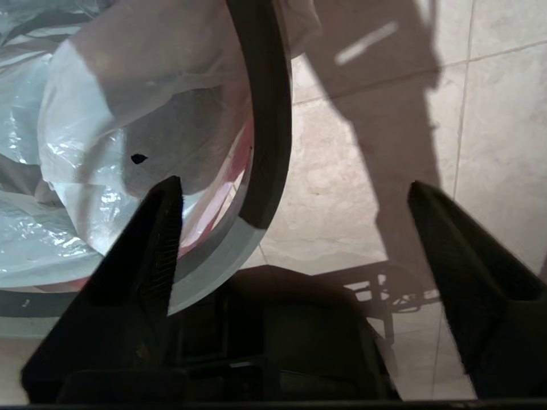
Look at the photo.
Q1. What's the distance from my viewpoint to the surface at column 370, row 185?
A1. The depth is 0.52m.

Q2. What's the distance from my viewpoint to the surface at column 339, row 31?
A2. The depth is 0.38m.

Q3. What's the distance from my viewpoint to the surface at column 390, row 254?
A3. The depth is 0.63m.

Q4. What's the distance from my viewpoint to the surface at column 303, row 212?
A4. The depth is 0.55m.

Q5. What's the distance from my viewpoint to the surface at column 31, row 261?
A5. The depth is 0.19m.

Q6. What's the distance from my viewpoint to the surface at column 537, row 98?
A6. The depth is 0.44m.

